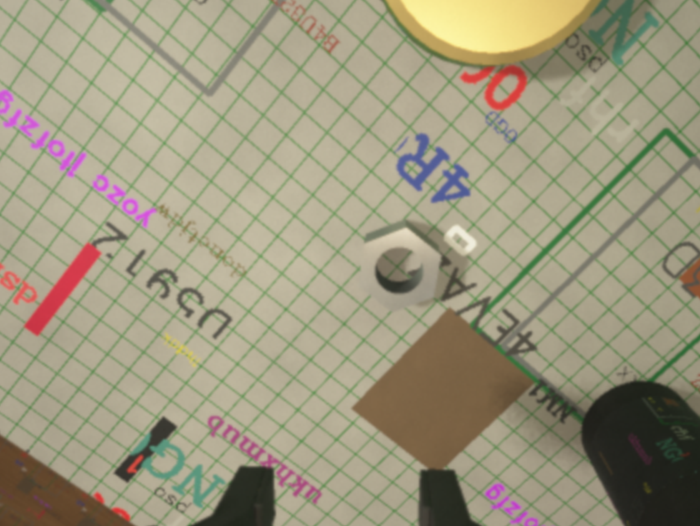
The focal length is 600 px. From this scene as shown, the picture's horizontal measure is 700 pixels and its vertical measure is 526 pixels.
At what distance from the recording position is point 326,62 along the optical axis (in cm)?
24.1

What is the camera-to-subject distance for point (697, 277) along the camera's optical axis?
0.256 meters

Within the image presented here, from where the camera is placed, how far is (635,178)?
24.5 cm

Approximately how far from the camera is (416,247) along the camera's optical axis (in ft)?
0.796

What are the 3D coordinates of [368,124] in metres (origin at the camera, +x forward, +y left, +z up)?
(0.247, -0.008, 0.058)

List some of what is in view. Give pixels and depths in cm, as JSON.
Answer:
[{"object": "nut", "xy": [399, 288], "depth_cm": 25.5}]

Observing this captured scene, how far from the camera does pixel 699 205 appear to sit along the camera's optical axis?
0.809 feet

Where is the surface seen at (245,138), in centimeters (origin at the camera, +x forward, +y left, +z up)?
(25.2, 4.3, 5.2)

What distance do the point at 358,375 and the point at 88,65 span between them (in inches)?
6.87

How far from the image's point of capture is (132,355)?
284mm

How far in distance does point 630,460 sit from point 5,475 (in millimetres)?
1593

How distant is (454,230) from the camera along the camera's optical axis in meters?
0.257

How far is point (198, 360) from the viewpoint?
0.283 metres
